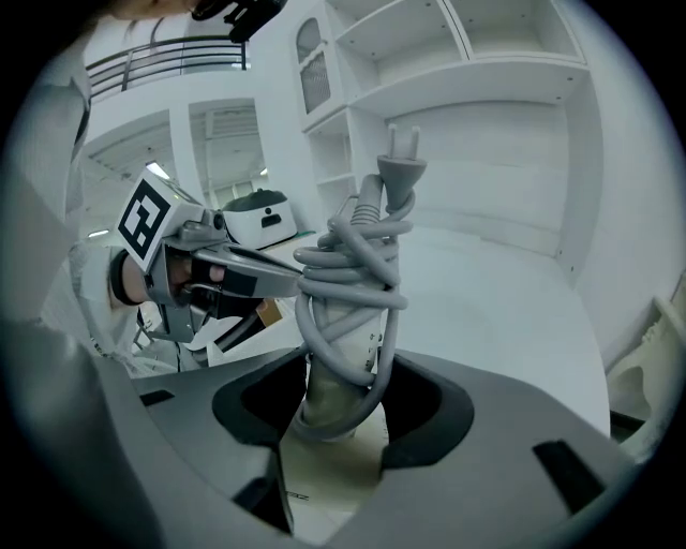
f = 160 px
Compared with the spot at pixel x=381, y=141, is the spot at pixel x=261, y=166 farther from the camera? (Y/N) Y
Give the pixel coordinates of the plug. x=400, y=172
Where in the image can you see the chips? Chips not found
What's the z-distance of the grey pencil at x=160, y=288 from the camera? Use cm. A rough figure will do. Not in frame
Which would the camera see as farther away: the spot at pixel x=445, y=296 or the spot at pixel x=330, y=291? The spot at pixel x=445, y=296
